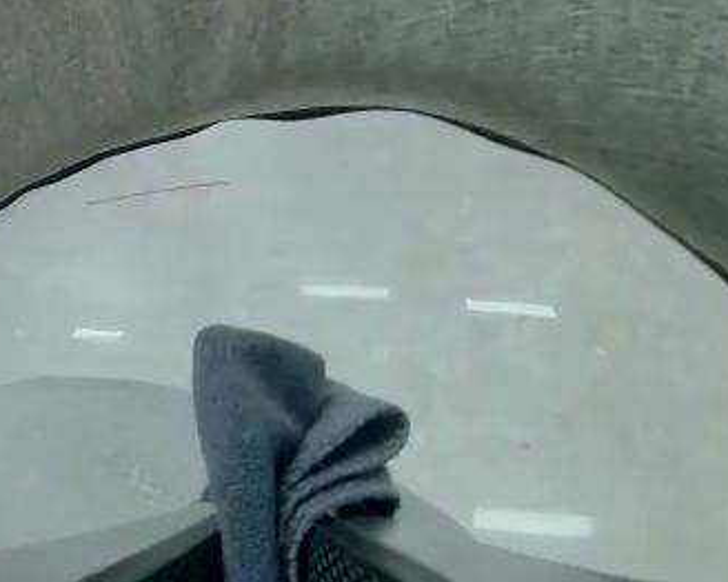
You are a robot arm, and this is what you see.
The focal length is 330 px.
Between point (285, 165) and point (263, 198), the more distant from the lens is point (285, 165).
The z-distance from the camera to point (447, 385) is 67.2 centimeters.
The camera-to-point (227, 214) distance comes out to 114.7 centimeters.
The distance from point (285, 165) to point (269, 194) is 24.6 centimeters.
